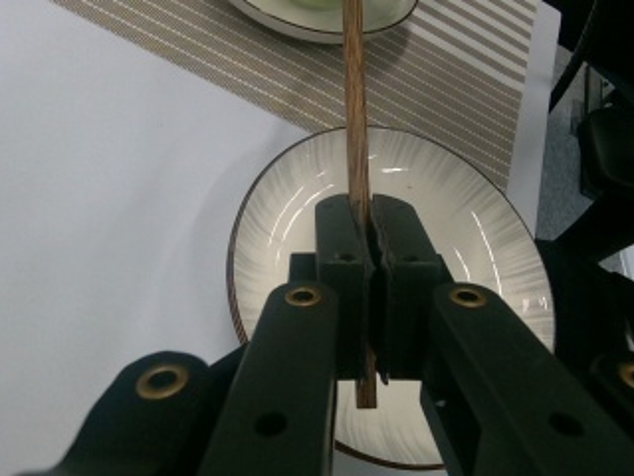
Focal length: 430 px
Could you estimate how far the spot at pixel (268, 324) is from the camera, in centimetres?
That's 7.0 centimeters.
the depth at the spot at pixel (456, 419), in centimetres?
Somewhere near 7.1 centimeters.
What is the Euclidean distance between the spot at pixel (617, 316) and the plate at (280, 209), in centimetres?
Just about 33.8 centimeters.
